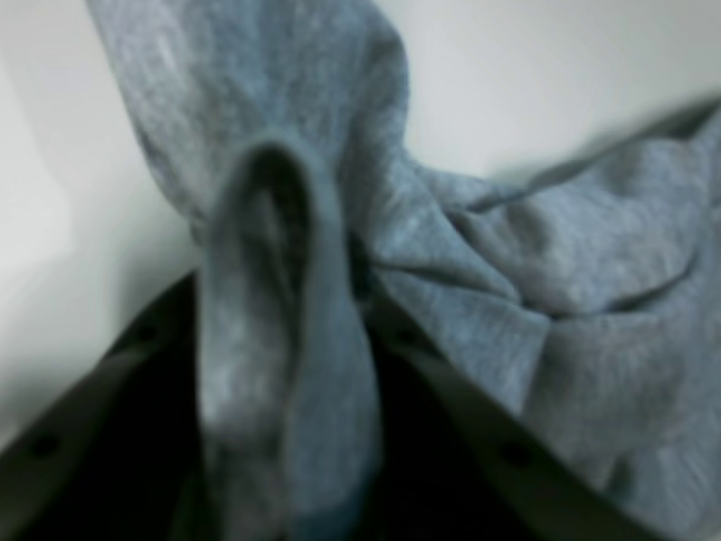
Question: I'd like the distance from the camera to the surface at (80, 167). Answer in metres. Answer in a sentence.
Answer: Measured from the camera, the surface at (80, 167) is 0.106 metres away.

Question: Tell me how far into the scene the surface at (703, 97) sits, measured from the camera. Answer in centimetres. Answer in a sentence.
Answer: From the lens, the surface at (703, 97) is about 19.1 centimetres away.

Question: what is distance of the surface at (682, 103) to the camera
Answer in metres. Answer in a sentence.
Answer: Looking through the camera, the surface at (682, 103) is about 0.188 metres away.

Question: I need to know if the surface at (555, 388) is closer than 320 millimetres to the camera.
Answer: Yes

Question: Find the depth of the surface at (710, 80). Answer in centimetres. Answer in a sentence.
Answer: In this image, the depth of the surface at (710, 80) is roughly 19.1 centimetres.

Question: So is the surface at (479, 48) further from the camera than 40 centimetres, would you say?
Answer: No

